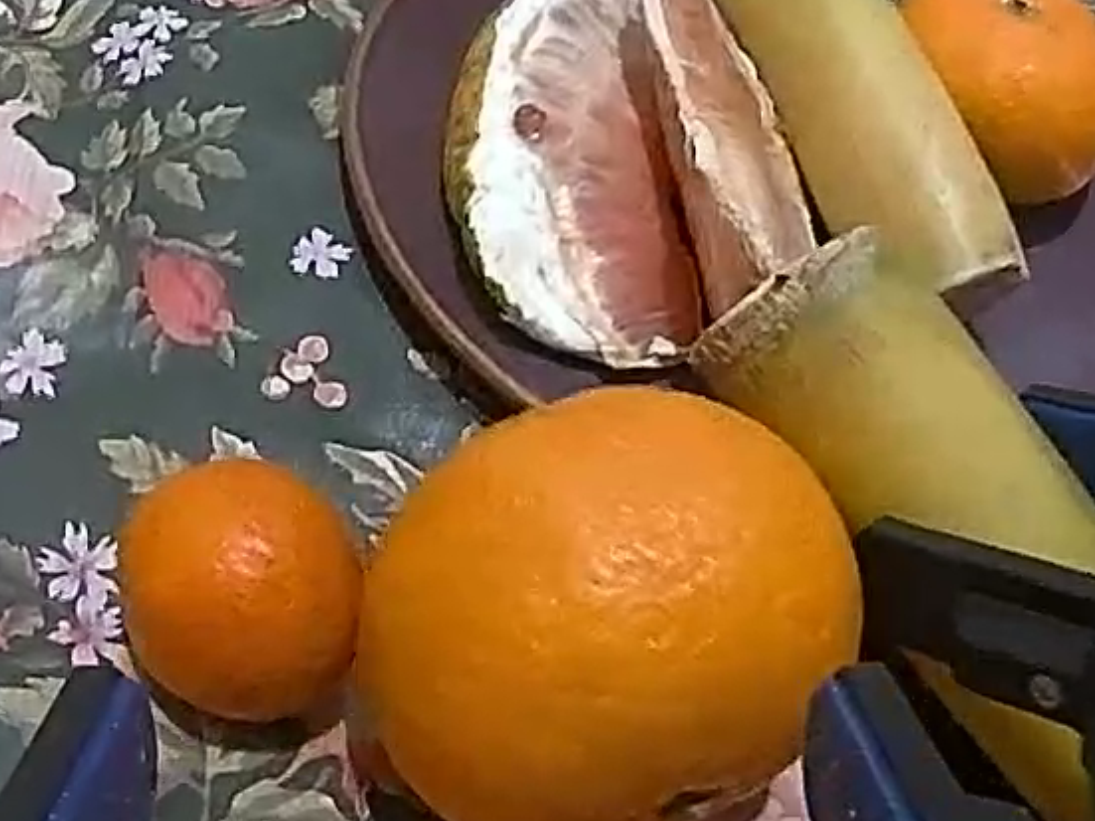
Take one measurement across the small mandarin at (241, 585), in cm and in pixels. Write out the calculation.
True size ≈ 3.7 cm
Endpoints: (241, 458), (241, 726)
Size in the image = 726 - 458 = 268 px
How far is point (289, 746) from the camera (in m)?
0.168
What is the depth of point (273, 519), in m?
0.159
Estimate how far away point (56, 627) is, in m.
0.171
